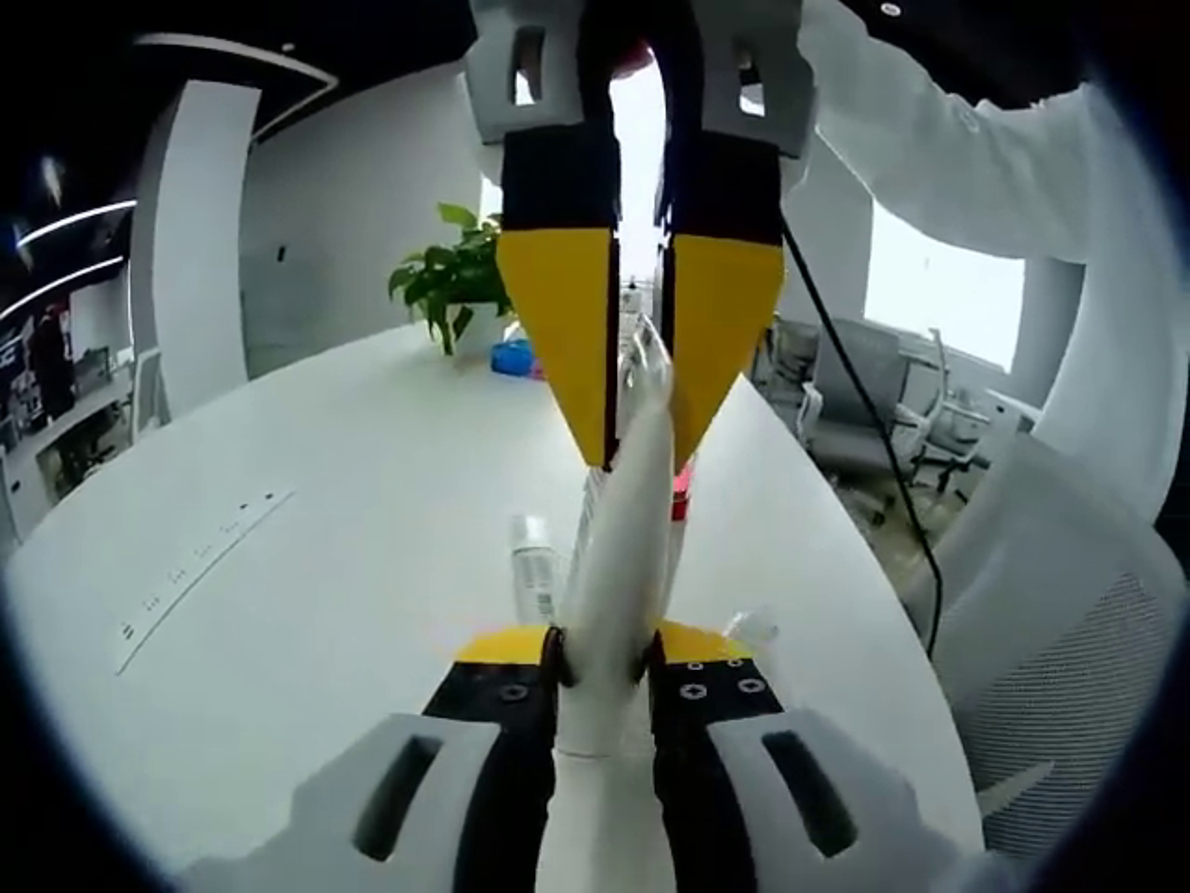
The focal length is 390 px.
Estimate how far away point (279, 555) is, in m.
0.24
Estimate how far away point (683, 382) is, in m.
0.07
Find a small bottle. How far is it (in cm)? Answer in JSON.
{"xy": [534, 562], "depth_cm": 24.0}
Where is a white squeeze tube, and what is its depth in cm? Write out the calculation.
Pixel: (614, 609)
Endpoints: (587, 538), (665, 563)
Span in the image = √((665 - 587)² + (563 - 538)²) = 82 px
Physical span ≈ 1.8 cm
Distance from the camera = focal length × physical span / span in the image = 390 × 1.8 / 82 = 8.6 cm
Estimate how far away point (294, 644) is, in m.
0.17
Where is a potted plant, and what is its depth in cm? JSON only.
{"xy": [452, 287], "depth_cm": 73.3}
